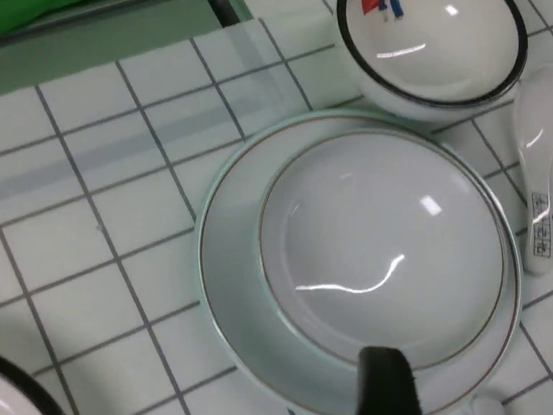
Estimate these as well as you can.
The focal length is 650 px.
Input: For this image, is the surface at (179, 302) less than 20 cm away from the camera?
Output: No.
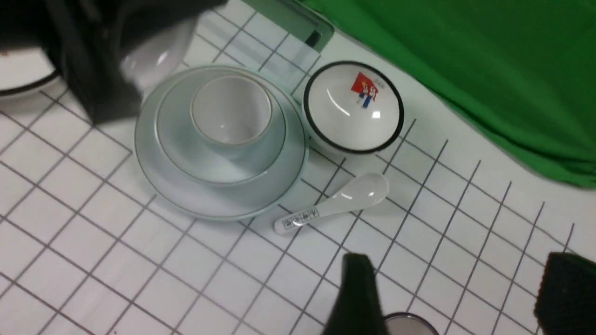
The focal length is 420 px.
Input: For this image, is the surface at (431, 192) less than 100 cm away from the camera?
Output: Yes.
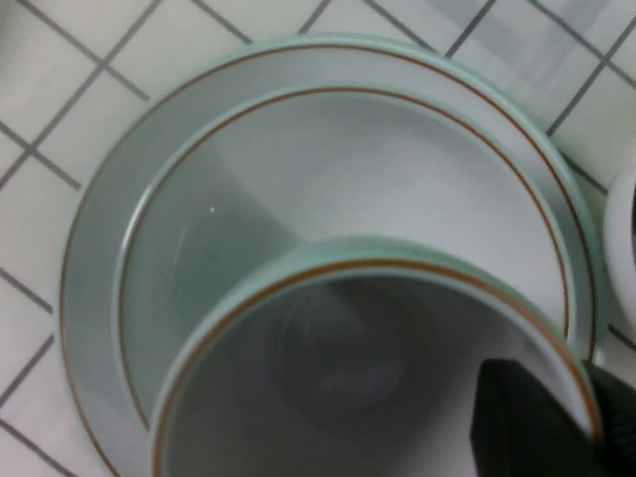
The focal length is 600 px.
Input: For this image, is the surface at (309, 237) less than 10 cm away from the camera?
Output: No.
